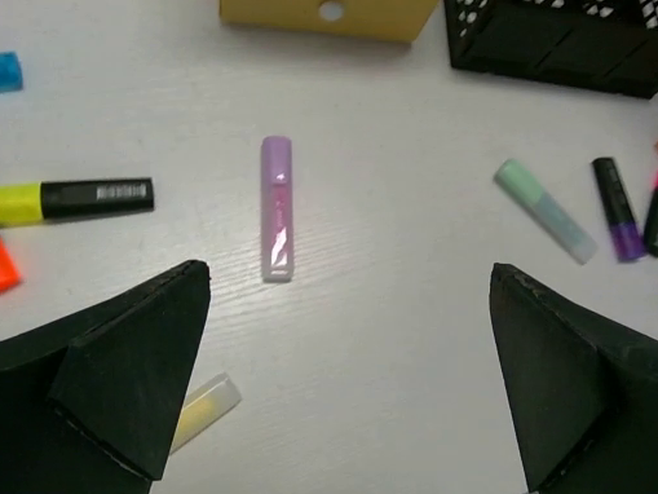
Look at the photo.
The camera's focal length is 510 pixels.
**From the tips of the fingers, how far forward along the approach axis is the yellow-black marker?**
Roughly 14.9 cm.

**Tell me whether the lilac highlighter sits left of the fingers. Yes or no?**
Yes.

**How far ahead, along the approach direction, is the lilac highlighter from the gripper fingers?**
Roughly 16.0 cm.

